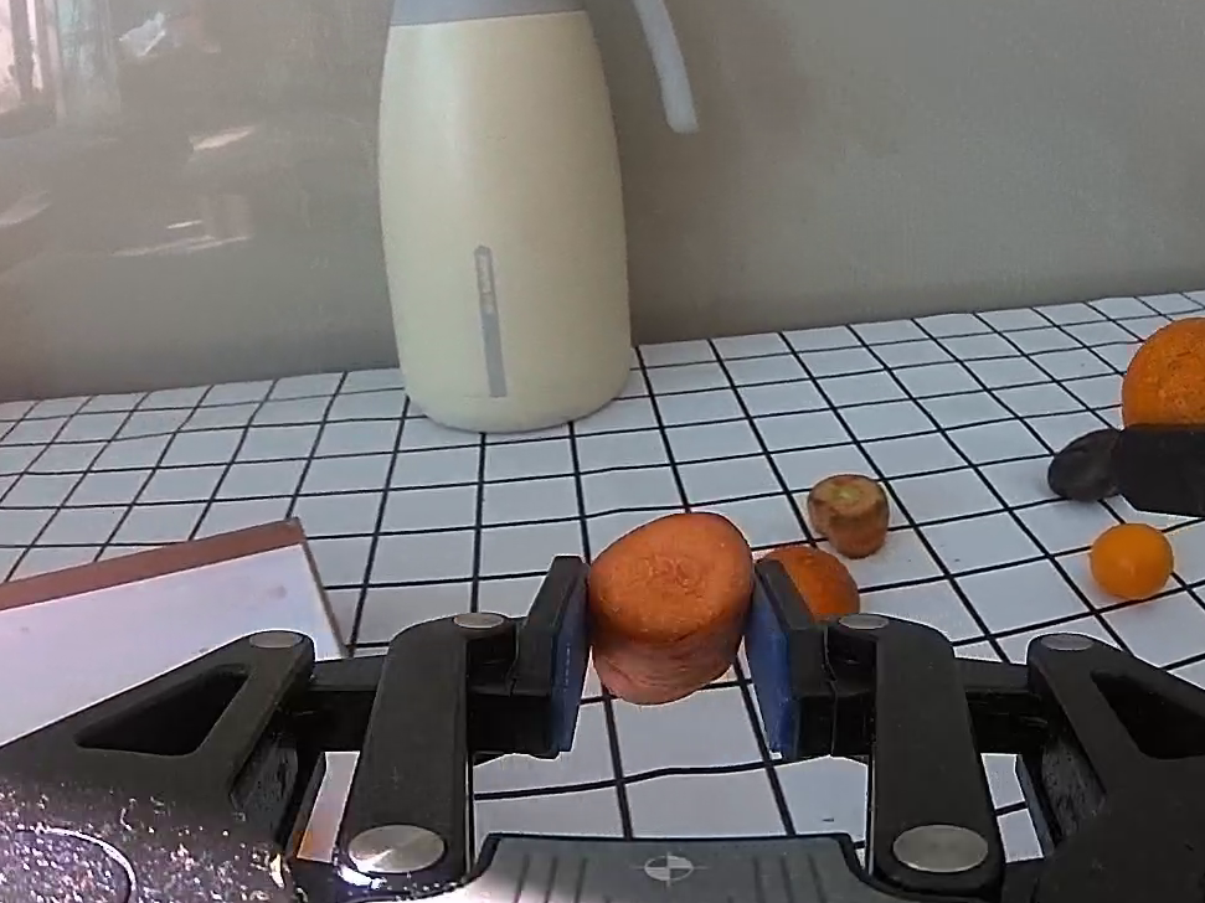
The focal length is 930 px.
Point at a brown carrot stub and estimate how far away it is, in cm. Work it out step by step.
Position in the image: (673, 584)
Edge pixels: (670, 515), (670, 700)
Size in pixels = 700 − 515 = 185 px
Physical size ≈ 3.0 cm
Distance = focal length × physical size / size in pixels = 930 × 3.0 / 185 = 15.1 cm
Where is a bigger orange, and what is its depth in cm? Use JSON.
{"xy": [1198, 371], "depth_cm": 17.7}
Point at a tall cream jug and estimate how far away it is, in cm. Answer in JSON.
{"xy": [500, 181], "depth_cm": 43.8}
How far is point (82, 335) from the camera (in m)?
0.565
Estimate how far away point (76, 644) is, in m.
0.285
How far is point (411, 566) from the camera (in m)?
0.377
